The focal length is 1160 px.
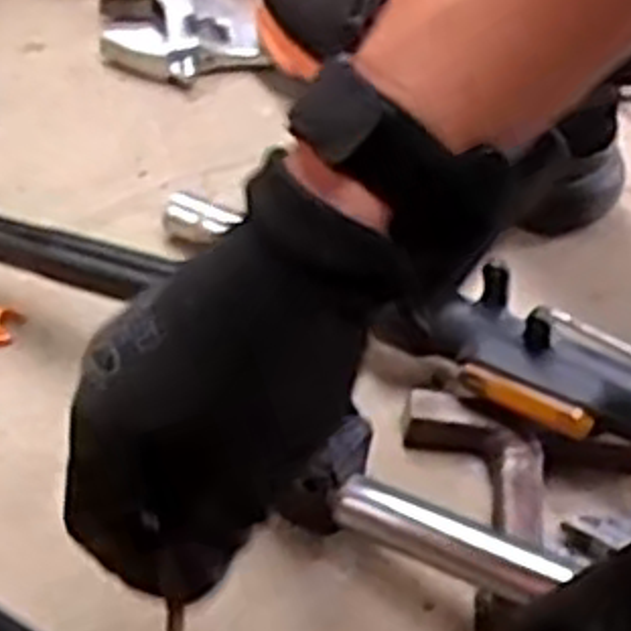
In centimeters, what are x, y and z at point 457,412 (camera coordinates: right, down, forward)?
(7.0, 5.0, 59.0)

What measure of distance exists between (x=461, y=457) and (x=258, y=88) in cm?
33.2

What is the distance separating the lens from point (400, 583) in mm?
541

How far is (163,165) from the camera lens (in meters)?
0.746

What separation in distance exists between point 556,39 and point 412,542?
26.7 centimetres

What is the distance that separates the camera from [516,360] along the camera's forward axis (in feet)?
1.900

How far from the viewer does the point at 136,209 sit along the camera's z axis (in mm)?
710

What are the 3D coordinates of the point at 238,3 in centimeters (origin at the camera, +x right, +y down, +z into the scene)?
(-5.7, -22.1, 85.7)

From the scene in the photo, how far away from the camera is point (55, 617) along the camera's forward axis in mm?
507

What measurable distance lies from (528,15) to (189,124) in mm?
504

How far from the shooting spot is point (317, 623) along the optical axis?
0.518 meters

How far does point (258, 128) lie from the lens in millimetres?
780

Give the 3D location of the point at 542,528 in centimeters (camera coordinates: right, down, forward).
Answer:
(11.0, 10.5, 57.2)

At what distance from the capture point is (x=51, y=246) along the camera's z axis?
23.32 inches

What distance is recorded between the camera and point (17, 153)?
73.6 cm
